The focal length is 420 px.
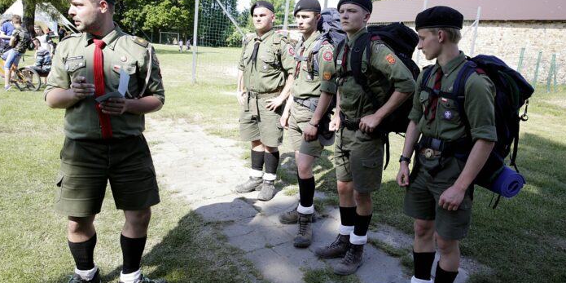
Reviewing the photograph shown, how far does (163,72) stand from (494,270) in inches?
639

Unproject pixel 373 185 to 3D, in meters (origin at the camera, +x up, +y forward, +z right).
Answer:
(-0.34, 3.22, 0.69)

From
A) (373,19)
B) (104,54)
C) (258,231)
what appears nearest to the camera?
(104,54)

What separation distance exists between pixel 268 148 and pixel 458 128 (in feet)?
9.41

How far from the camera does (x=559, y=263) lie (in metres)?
3.62

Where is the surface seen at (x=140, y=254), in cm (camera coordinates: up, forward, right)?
(-78, 289, -98)

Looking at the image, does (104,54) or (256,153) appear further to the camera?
(256,153)

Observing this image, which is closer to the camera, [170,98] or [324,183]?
[324,183]

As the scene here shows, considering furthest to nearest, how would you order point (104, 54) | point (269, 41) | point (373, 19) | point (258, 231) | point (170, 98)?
point (373, 19) → point (170, 98) → point (269, 41) → point (258, 231) → point (104, 54)

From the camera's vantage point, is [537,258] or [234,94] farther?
[234,94]

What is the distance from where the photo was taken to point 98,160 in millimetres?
2618

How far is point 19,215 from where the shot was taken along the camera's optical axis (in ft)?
13.3

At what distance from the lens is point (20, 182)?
487cm

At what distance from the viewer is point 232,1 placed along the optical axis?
1546 cm

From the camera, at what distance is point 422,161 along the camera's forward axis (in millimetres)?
2598

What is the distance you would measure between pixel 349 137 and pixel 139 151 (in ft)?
5.10

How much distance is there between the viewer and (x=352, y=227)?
3.60 meters

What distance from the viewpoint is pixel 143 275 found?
308 centimetres

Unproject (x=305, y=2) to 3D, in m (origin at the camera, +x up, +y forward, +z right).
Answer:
(1.34, 4.04, 0.22)

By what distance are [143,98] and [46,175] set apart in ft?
10.8

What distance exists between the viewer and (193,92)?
41.0 ft

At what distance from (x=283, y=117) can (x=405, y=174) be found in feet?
6.63

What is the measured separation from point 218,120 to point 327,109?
550 cm
